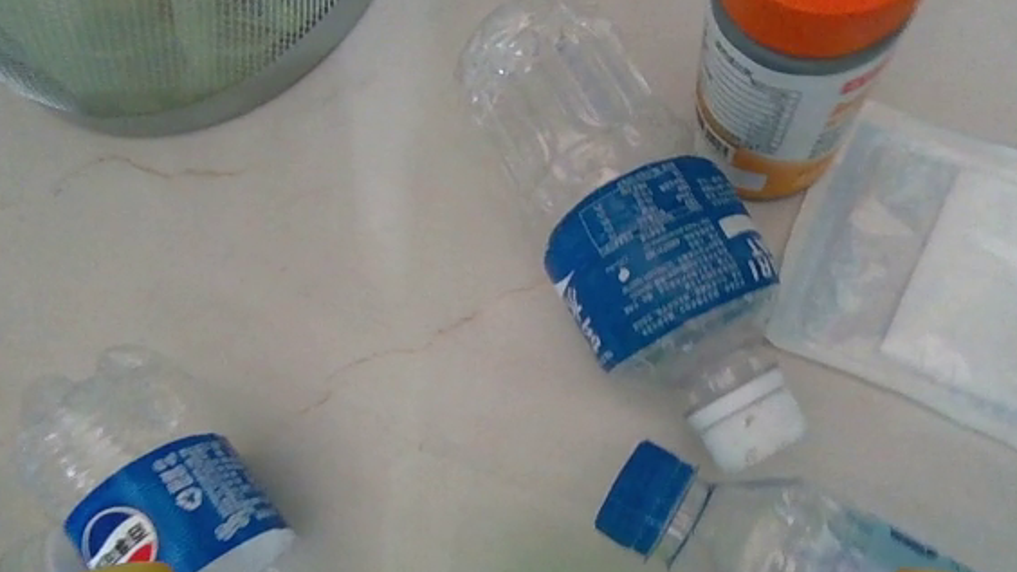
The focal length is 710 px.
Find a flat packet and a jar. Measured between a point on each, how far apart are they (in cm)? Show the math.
Flat packet: pixel (958, 284), depth ≈ 23.9 cm
Jar: pixel (814, 49), depth ≈ 17.1 cm
Gap in the image plane ≈ 9.3 cm
Depth gap = 23.9 - 17.1 = 6.8 cm
Straight-line distance = √(gap in the image plane² + depth gap²) = √(9.3² + 6.8²) = 11.5 cm
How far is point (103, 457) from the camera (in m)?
0.222
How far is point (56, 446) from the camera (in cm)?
22.5
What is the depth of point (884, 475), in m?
0.235
